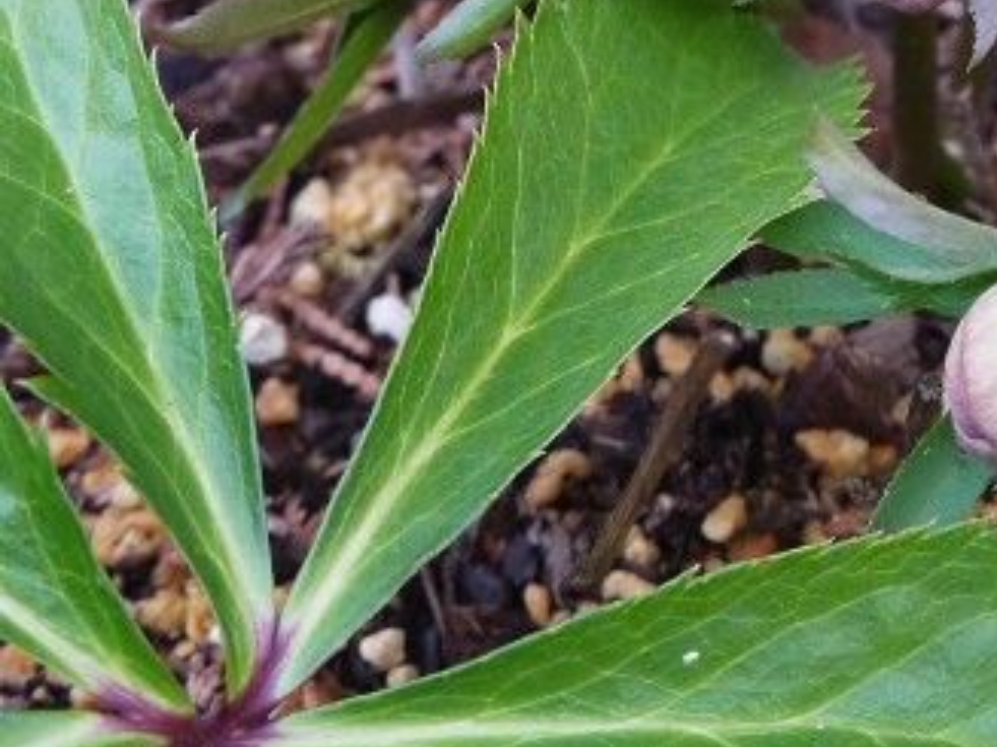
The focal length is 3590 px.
### what depth is the large green leaf at x=562, y=263 at
40.0 centimeters

### depth from camera for the spot at x=419, y=175
49.3 centimeters

### If I'm looking through this camera, how far away is the spot at x=522, y=99?
40.0 centimeters

### How much distance lies between the large green leaf at x=562, y=263 and the serrated green leaf at x=861, y=693, point to point?
5.9 centimeters

### What's the depth of the serrated green leaf at x=861, y=693 in this frame?
37.9 centimeters

### the camera and the spot at x=992, y=413 less than 20 centimeters apart? Write 1 for yes and 0 for no.
0

### How far is the spot at x=62, y=364 from where the picture was taken?
39.8 centimeters

